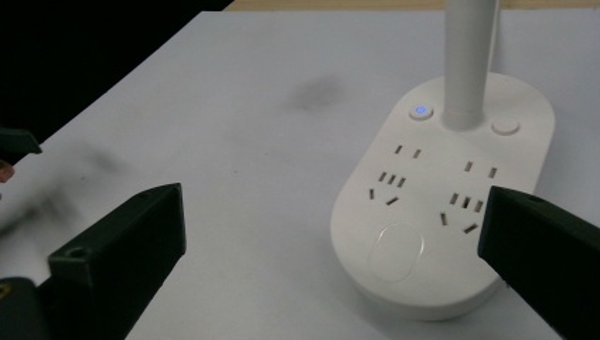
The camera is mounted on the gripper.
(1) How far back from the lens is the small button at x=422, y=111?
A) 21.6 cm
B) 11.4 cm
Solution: A)
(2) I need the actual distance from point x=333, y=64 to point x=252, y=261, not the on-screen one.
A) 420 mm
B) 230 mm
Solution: B)
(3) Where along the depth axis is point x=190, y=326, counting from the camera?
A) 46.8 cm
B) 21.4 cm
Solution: B)
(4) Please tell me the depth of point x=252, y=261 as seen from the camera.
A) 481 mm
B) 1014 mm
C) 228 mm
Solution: C)
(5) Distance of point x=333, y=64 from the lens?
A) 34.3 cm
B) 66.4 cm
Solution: A)
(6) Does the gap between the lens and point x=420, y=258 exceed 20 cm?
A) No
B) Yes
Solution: A)
